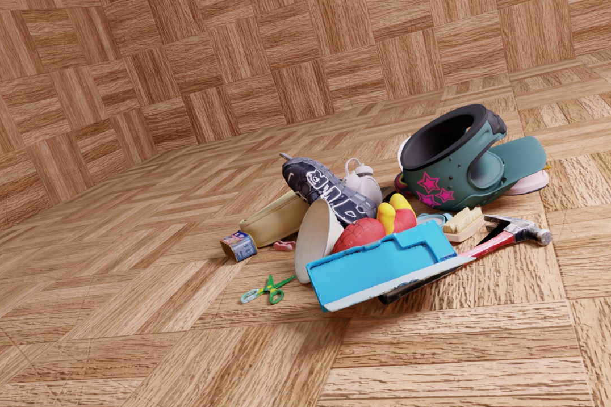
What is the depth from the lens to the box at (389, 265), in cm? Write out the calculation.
Edges: (313, 289), (448, 241)
Physical size across the line of sight: about 23.5 cm
Apparent size = sqrt((448 - 313)^2 + (289 - 241)^2) = 143 px
Focal length: about 520 px
Depth = focal length * physical size / apparent size = 520 * 23.5 / 143 = 85.5 cm
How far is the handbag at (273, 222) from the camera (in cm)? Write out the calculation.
Edges: (251, 236), (307, 203)
Physical size across the line of sight: about 16.6 cm
Apparent size = sqrt((307 - 251)^2 + (236 - 203)^2) = 65 px
Depth = focal length * physical size / apparent size = 520 * 16.6 / 65 = 132.8 cm
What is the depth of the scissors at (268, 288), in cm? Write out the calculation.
Edges: (239, 301), (295, 276)
Physical size across the line of sight: about 12.4 cm
Apparent size = sqrt((295 - 239)^2 + (301 - 276)^2) = 61 px
Depth = focal length * physical size / apparent size = 520 * 12.4 / 61 = 105.7 cm
